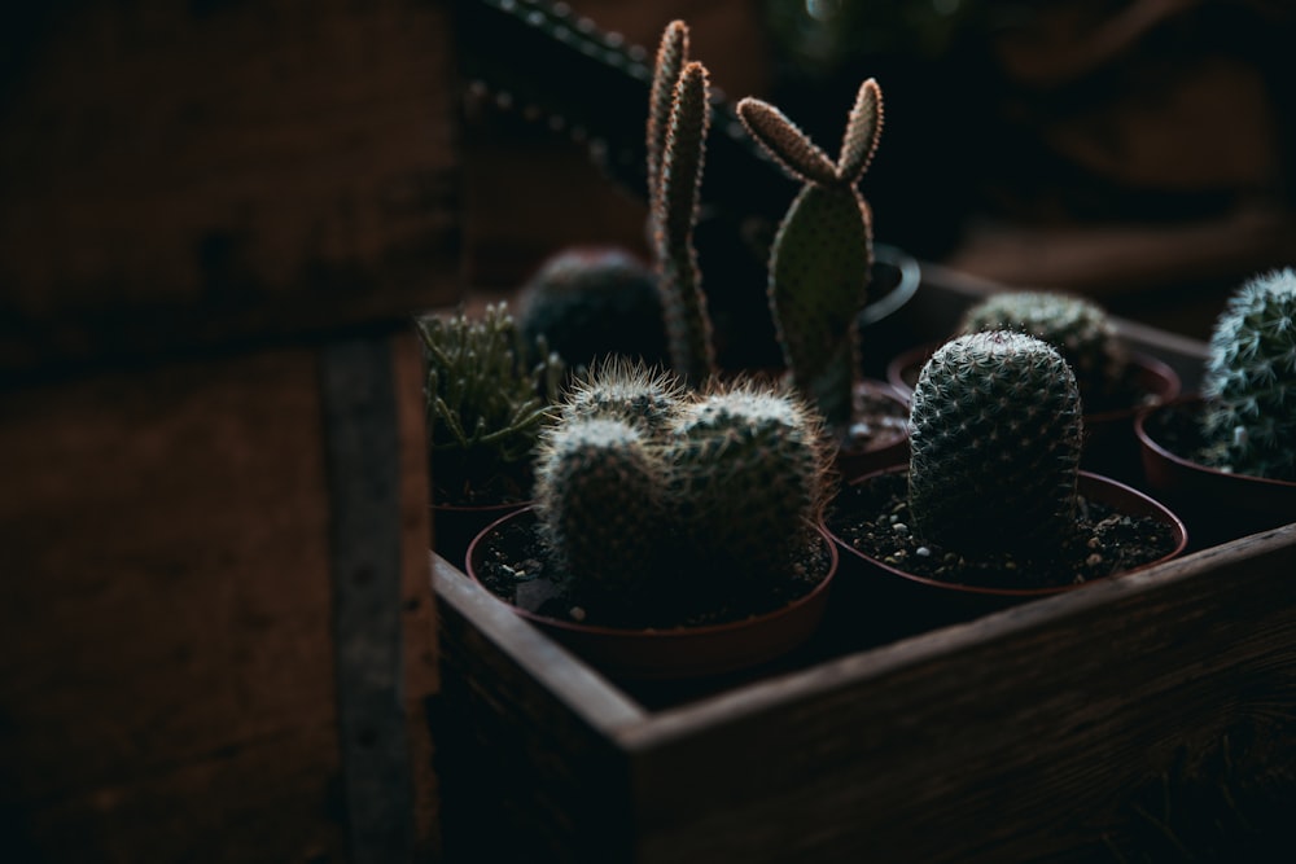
- 4 cm of clearance, enough for the pot with soil at pixel (x=670, y=525)? Reply YES or NO.
- NO.
- Can you estimate how long the round pot rim at pixel (x=668, y=631) is? Round it.
- Approx. 8 cm.
- The terracotta pot at pixel (x=682, y=639) — how long is it? Round it.
- Approx. 8 cm.
- camera to the bunny ear cactus at pixel (x=679, y=200) distance pls
Round it.
- Approx. 50 cm.
